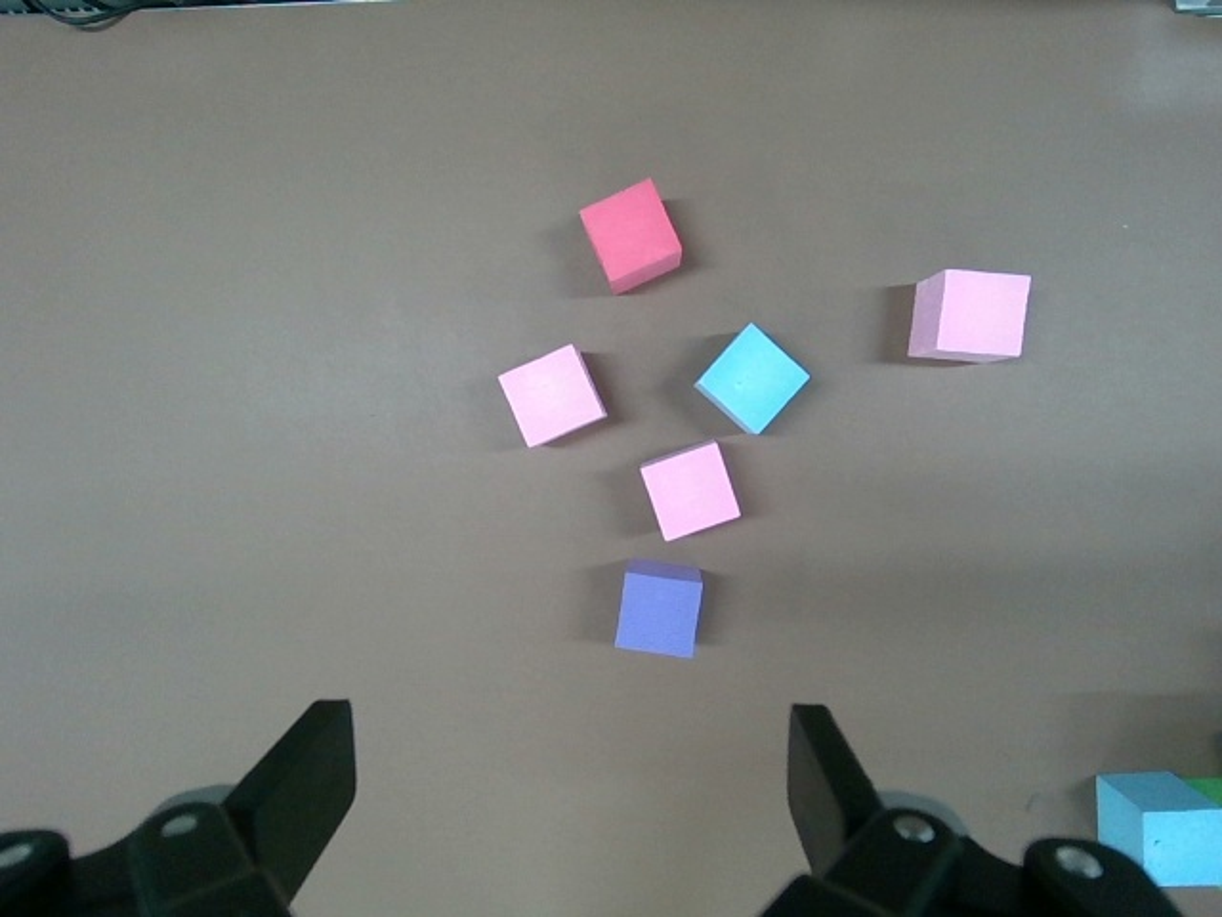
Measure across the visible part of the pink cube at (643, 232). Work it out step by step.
Actual size ≈ 6.0 cm
Endpoints: (596, 253), (669, 221)
Size in pixels = √((669 - 596)² + (253 - 221)²) = 80 px
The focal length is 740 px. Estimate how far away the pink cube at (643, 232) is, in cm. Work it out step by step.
Depth = focal length × actual size / size in pixels = 740 × 6.0 / 80 = 55.5 cm
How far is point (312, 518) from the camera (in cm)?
64.6
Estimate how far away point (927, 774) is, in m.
0.633
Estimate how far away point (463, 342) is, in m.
0.629
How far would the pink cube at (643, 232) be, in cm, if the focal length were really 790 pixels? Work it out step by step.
Depth = focal length × actual size / size in pixels = 790 × 6.0 / 80 = 59.2 cm
